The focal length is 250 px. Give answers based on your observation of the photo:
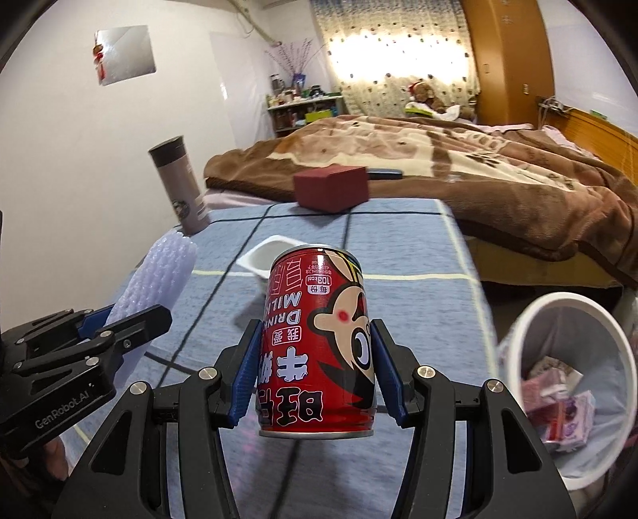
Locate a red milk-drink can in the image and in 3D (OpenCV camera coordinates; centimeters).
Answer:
(317,339), at (0.2, 2.8, 8.9)

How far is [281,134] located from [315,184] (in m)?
2.236

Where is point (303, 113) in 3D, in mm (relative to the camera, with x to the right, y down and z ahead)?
(-92, -1514, 2122)

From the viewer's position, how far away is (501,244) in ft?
1.572

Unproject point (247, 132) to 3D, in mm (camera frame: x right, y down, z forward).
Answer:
(-554, -1115, 1810)

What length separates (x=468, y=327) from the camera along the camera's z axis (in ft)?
0.645

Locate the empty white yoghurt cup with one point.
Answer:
[267,260]

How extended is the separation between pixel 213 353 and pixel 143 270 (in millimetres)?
136

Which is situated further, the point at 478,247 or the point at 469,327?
the point at 478,247

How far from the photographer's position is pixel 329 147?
2.930ft

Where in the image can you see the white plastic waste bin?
(622, 359)

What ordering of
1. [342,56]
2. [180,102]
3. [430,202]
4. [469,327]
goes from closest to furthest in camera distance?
[469,327] → [430,202] → [180,102] → [342,56]

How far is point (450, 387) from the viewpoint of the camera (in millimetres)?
65

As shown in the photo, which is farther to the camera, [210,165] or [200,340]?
[210,165]

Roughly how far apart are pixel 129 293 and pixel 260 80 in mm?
2518

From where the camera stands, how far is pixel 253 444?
15.4cm

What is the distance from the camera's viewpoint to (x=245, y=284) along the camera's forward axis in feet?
1.011

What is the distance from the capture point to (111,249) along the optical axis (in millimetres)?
863

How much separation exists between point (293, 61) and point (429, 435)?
2.862m

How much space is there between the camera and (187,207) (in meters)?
0.426
